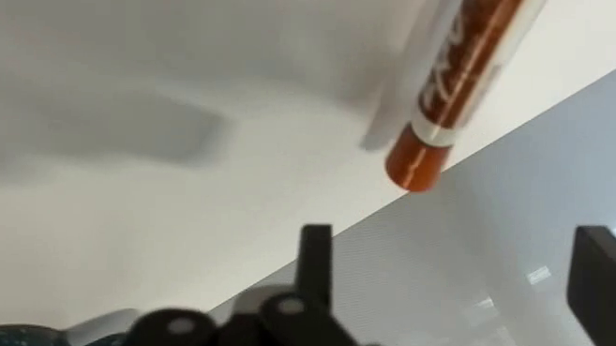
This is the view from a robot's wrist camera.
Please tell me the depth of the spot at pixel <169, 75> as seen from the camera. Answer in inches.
6.1 in
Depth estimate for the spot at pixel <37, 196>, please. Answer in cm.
17.6 cm
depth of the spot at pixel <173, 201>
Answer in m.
0.207 m
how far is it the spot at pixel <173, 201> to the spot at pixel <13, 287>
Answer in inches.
2.3 in
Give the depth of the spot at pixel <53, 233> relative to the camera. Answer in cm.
19.5 cm
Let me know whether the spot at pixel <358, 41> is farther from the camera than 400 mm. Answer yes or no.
No
